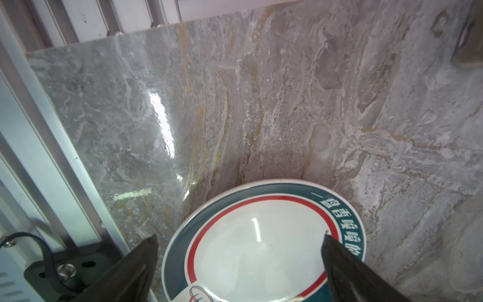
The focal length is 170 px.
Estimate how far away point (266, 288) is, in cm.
18.0
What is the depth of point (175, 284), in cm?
14.9
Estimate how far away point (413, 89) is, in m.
0.13
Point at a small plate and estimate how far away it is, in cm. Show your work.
Pixel: (244, 250)
Edge pixels: (170, 240), (365, 240)
Apparent span = 365 - 170 = 195 px
Actual span: about 16.5 cm
Distance = focal length * actual span / apparent span = 170 * 16.5 / 195 = 14.4 cm
